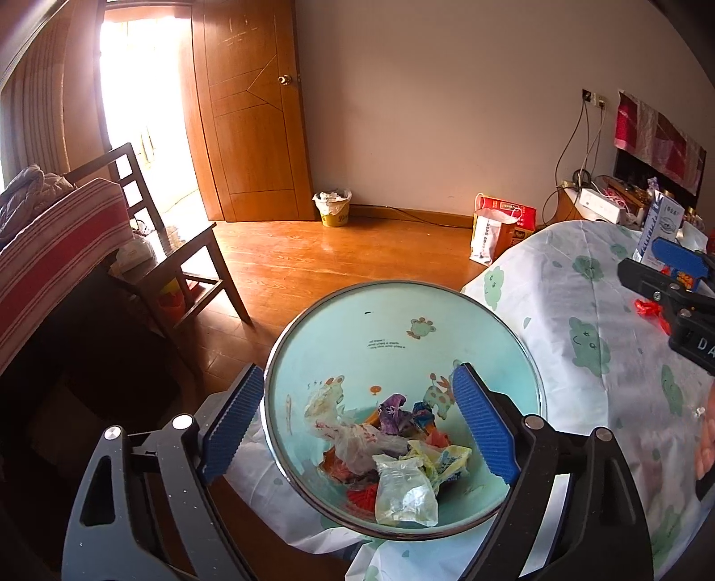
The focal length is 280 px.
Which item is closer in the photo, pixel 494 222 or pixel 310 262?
pixel 494 222

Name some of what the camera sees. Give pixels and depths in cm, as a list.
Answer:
- mint bin (402, 326): 29.9 cm

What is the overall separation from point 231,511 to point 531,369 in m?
0.757

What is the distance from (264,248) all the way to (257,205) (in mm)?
455

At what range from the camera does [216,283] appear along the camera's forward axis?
1.014 m

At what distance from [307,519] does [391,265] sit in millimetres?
1201

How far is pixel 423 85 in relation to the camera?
1165 mm

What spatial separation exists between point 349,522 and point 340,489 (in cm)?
20.4

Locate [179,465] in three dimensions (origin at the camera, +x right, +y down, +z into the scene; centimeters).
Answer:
(-4.4, 4.3, 4.8)

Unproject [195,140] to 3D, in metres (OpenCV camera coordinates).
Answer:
(-1.214, -1.147, 1.558)

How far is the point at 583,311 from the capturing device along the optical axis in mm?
197

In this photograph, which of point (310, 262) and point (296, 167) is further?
point (296, 167)

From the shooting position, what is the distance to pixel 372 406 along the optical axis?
38.9 cm

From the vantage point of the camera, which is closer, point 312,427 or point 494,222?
point 312,427

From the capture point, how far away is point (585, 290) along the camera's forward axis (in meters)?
0.222

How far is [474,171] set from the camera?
1.413m

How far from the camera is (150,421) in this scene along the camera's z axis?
27.29 inches

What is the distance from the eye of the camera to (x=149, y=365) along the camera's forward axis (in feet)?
2.499
